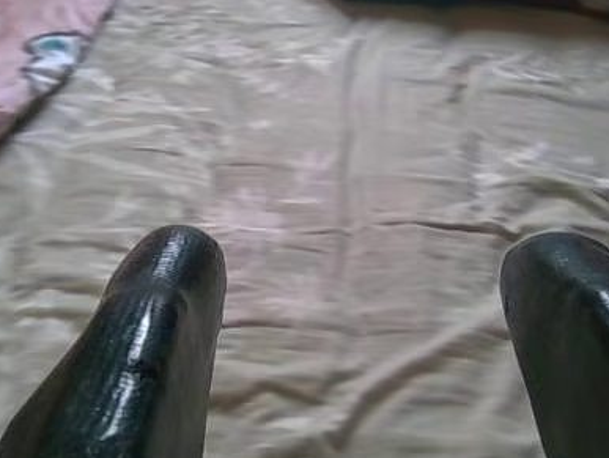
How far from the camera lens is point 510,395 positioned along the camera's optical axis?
0.457 metres

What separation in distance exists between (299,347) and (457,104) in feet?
1.374

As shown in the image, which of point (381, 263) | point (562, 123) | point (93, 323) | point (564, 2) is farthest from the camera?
point (564, 2)

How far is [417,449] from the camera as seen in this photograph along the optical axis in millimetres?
422

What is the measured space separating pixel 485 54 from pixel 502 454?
0.600 metres

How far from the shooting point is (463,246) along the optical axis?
0.580m

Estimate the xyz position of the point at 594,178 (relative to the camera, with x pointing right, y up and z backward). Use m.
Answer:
(0.310, 0.054, -0.670)

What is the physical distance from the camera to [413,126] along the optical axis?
724 millimetres

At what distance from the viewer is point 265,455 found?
0.412 m

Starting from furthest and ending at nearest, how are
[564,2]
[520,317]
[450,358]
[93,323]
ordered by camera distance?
[564,2]
[450,358]
[520,317]
[93,323]

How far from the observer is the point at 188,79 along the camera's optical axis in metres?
0.774

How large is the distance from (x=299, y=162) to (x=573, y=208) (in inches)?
11.11

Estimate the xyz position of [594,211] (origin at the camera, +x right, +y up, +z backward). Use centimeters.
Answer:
(29.1, 1.8, -62.8)

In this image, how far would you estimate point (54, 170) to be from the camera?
62.3cm

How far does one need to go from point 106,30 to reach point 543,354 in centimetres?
86.4

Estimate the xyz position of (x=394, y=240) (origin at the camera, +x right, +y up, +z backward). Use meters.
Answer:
(0.082, -0.010, -0.582)

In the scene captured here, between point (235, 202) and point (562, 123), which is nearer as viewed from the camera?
point (235, 202)

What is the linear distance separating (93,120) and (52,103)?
58mm

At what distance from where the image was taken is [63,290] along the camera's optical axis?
20.00 inches

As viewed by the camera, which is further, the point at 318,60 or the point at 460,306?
the point at 318,60

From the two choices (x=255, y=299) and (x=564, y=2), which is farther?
(x=564, y=2)

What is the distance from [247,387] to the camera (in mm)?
450

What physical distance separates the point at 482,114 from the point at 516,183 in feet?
0.438
